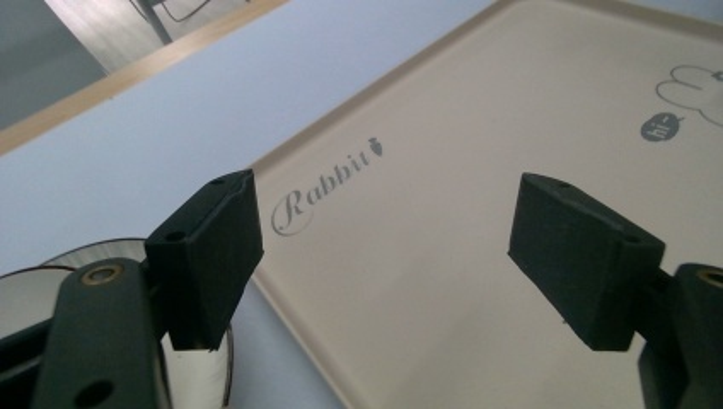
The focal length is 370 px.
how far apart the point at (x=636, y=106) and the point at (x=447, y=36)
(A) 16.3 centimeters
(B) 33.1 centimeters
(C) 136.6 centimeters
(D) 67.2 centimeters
A
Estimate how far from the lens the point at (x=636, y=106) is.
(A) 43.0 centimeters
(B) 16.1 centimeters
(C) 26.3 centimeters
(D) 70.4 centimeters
C
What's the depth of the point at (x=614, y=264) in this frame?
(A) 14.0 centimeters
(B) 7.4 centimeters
B
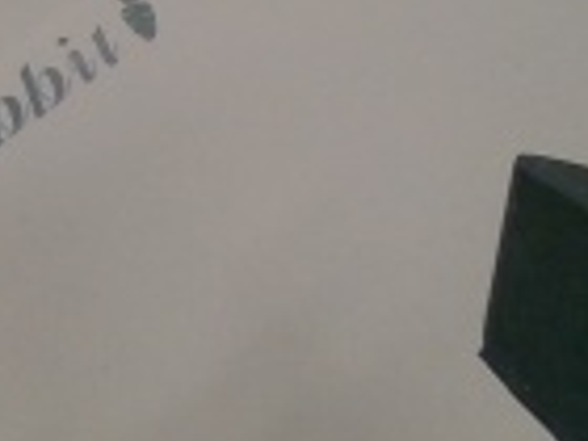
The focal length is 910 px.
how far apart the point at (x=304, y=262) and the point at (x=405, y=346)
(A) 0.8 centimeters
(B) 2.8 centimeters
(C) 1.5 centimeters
B
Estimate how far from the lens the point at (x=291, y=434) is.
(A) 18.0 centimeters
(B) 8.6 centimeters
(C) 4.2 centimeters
A
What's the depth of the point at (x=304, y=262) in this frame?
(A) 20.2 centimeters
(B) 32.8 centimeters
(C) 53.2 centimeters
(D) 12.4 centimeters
A
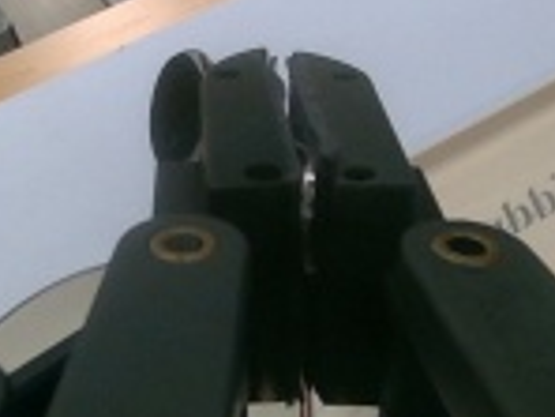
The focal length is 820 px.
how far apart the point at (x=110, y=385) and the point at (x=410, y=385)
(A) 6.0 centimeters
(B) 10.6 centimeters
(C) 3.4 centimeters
C
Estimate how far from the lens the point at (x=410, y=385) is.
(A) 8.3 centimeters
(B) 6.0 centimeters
A
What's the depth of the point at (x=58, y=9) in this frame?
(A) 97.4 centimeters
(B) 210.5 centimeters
B
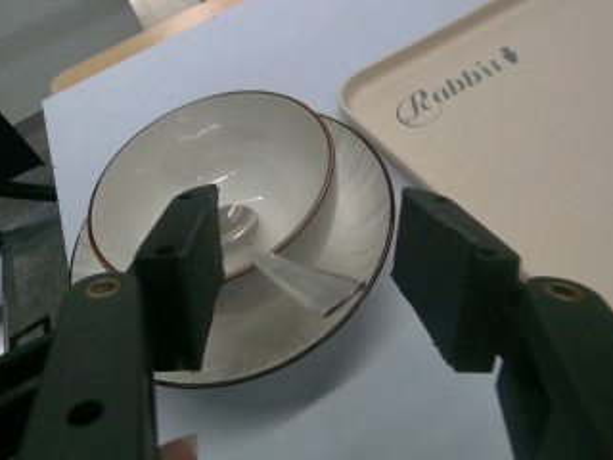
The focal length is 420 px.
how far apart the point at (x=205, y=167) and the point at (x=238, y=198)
2.4 centimeters.
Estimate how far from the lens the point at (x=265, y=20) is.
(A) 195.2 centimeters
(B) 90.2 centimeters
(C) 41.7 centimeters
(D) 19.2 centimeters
C
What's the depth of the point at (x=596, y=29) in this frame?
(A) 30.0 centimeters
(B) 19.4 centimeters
A
